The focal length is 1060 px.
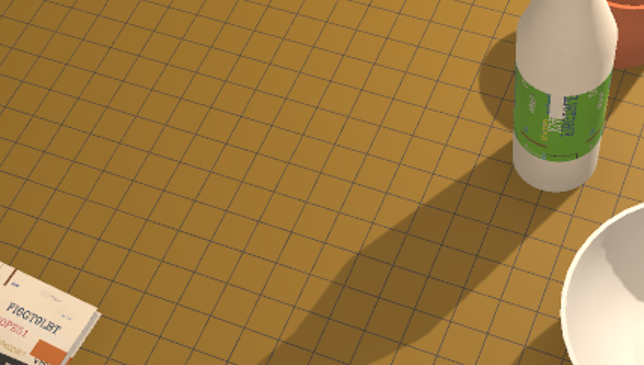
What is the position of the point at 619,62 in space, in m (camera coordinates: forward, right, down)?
(0.771, 0.217, -0.088)

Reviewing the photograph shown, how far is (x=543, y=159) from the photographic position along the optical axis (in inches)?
27.64

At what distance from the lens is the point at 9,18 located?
885 mm

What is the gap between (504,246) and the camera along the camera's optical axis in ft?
2.36

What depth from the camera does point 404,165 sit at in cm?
76.2

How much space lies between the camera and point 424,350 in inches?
27.09

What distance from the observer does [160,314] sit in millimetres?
729

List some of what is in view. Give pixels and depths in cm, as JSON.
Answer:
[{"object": "bottle", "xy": [564, 56], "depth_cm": 61.0}]

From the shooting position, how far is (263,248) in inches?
29.28

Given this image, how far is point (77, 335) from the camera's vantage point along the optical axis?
2.354 ft
